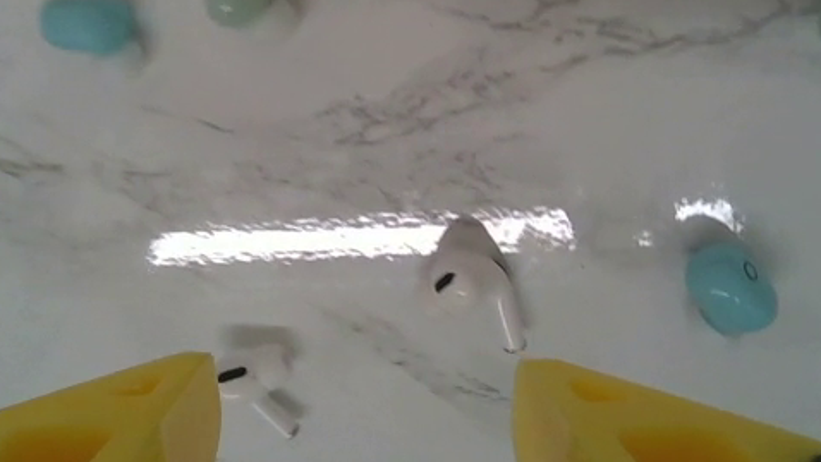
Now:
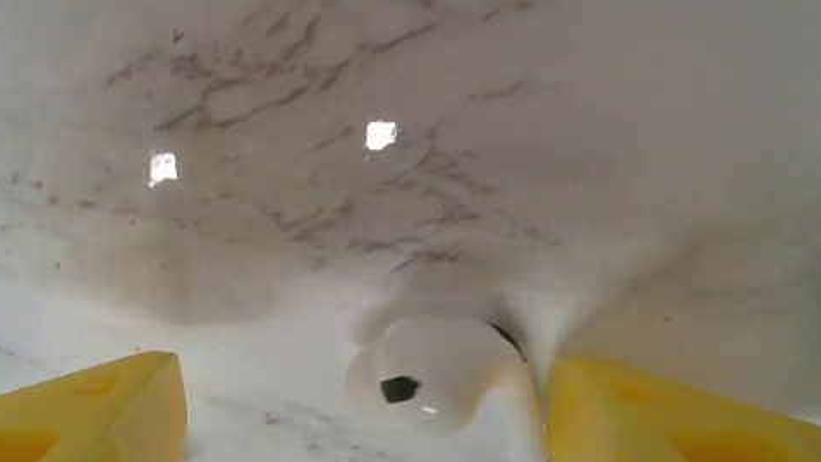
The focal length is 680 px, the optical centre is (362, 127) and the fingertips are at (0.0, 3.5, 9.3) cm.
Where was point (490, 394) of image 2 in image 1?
[490, 297]
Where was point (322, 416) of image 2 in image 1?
[387, 326]
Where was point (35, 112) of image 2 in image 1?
[271, 128]
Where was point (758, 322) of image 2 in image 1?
[628, 270]
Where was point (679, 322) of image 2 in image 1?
[589, 269]
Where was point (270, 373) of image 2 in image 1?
[363, 294]
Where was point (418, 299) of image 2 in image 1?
[453, 244]
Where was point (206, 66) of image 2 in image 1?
[369, 113]
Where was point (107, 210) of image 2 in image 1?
[295, 186]
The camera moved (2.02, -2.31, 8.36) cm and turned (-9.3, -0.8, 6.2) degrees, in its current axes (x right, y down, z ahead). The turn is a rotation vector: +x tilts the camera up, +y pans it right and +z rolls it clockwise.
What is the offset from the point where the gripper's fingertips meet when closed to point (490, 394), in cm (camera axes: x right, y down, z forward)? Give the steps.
Same point in image 1: (490, 297)
Lens distortion: small
Corrected for the turn = (490, 297) rotated by (9.3, 0.8, -6.2) degrees = (508, 169)
Disparity in y = 169 − 394 = -225 px
Pixels from centre = 169 − 127 = 42 px
Depth = (focal length × move down − pixels from centre × move ahead) / disparity = (680 × (-2.31) − 42 × 8.36) / (-225) = (-1570.8 − 351.12) / (-225) = -1921.92 / (-225) = 8.5 cm
Right of the camera = (x − centre x) × depth / focal length = (490 − 362) × 8.5 / 680 = 1.6 cm
Down from the camera = (y − centre y) × depth / focal length = (394 − 127) × 8.5 / 680 = 3.3 cm
From the fingertips = (right, down, depth) − fingertips = (1.6, 3.3, 8.5) − (0.0, 3.5, 9.3) = (1.6, -0.2, -0.8) cm
Between the fingers? yes
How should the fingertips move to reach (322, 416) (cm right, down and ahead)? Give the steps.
Same point in image 1: (387, 326)
Lens distortion: small
Corrected for the turn = (387, 326) rotated by (9.3, 0.8, -6.2) degrees = (410, 207)
Disparity in y = 207 − 416 = -209 px
Pixels from centre = 207 − 127 = 80 px
Depth = (focal length × move down − pixels from centre × move ahead) / disparity = (680 × (-2.31) − 80 × 8.36) / (-209) = (-1570.8 − 668.8) / (-209) = -2239.6 / (-209) = 10.7 cm
Right of the camera = (x − centre x) × depth / focal length = (322 − 362) × 10.7 / 680 = -0.6 cm
Down from the camera = (y − centre y) × depth / focal length = (416 − 127) × 10.7 / 680 = 4.5 cm
From the fingertips = (right, down, depth) − fingertips = (-0.6, 4.5, 10.7) − (0.0, 3.5, 9.3) = (-0.6, 1.0, 1.4) cm
Between the fingers? maybe
